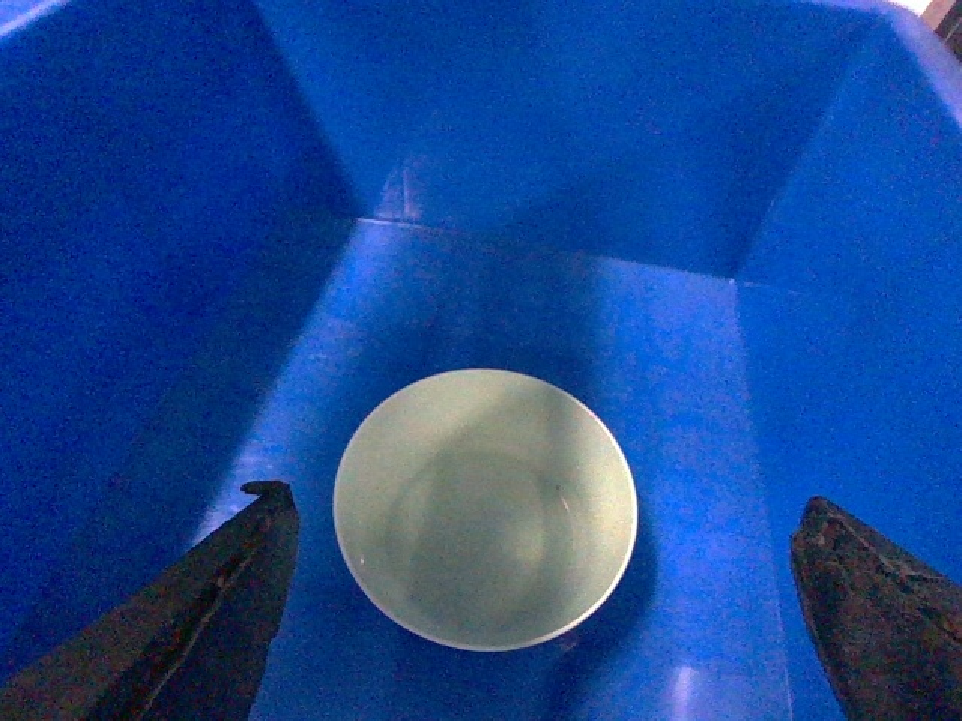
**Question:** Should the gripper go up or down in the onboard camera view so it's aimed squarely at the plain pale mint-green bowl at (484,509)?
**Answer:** down

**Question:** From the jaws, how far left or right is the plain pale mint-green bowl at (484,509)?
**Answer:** left by 0.015 m

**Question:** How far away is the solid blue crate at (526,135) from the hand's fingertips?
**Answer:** 0.297 m

